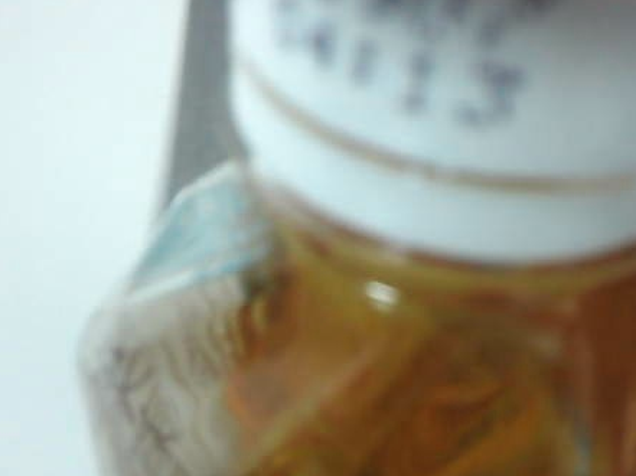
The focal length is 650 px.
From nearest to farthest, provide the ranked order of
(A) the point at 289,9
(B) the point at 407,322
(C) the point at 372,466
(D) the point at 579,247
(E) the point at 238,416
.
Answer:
1. (C) the point at 372,466
2. (E) the point at 238,416
3. (B) the point at 407,322
4. (D) the point at 579,247
5. (A) the point at 289,9

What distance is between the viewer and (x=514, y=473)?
0.298 ft

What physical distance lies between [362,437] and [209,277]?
0.093m

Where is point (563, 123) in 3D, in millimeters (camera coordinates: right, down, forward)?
(92, -43, 245)

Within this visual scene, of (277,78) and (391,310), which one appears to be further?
(277,78)

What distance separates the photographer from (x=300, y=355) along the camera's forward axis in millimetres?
201

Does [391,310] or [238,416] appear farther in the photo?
[391,310]

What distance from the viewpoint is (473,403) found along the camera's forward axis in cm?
18.3

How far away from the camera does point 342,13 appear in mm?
267

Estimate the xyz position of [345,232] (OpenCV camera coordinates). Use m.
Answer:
(0.011, -0.002, 0.258)

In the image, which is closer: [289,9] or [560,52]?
[560,52]

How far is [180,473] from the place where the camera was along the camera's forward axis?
101mm

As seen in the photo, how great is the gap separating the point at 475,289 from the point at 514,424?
0.058 metres

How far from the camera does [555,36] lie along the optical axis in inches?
9.06

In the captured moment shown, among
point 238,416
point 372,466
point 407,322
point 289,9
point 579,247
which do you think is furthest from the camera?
point 289,9

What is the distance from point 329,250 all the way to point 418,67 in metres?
0.081

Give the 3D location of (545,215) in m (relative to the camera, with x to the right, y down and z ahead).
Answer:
(0.088, -0.009, 0.250)

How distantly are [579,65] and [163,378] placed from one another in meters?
0.176

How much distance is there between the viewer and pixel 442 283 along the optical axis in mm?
233

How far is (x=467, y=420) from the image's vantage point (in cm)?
17.5

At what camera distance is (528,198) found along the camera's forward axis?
250 mm

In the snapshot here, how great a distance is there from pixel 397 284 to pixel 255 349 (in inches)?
2.29

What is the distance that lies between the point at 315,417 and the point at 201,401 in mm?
36
